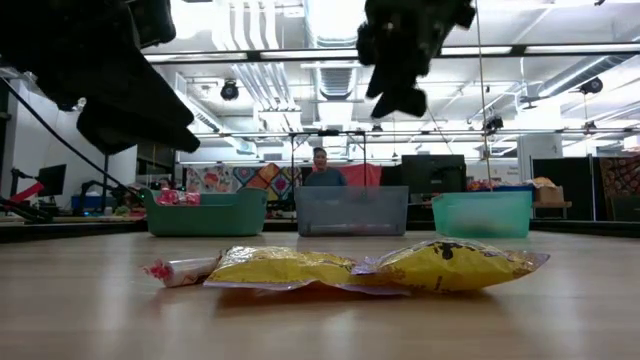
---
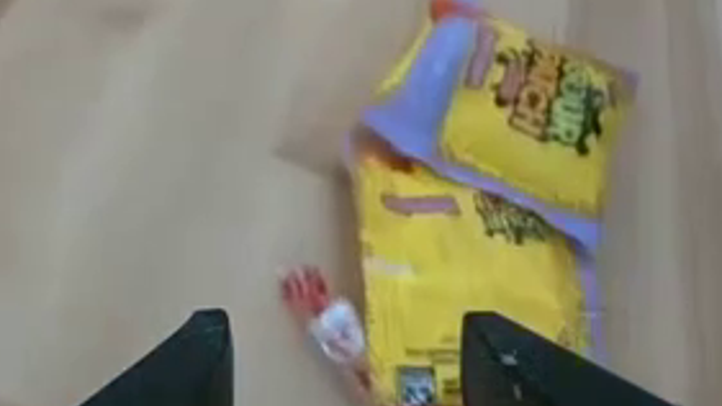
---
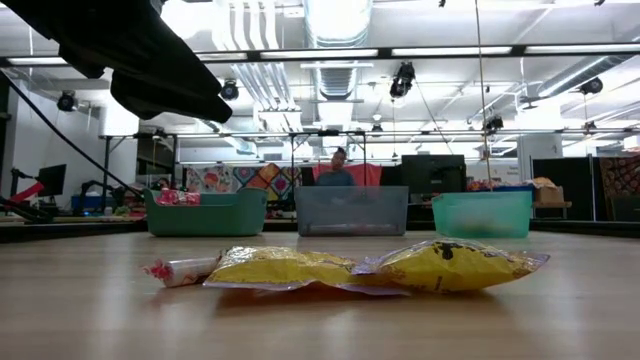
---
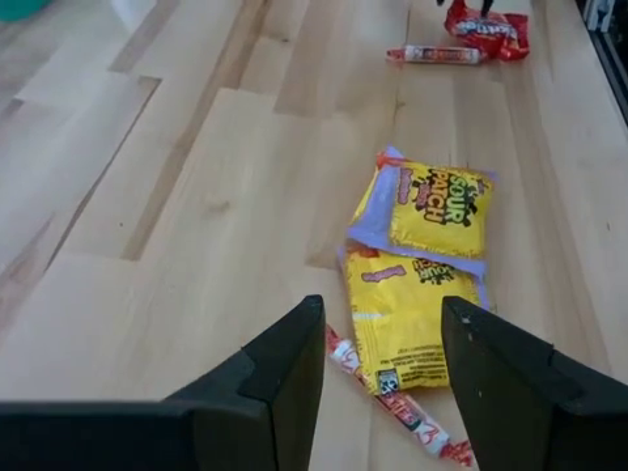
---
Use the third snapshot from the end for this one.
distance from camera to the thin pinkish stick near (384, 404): 7.9 inches
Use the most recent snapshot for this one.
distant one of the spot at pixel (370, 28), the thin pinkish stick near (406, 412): The spot at pixel (370, 28)
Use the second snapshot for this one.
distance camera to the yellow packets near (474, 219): 9.3 inches
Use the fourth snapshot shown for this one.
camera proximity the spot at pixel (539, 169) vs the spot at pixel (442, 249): The spot at pixel (442, 249)
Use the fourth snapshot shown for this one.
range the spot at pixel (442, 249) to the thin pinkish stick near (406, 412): 3.5 inches
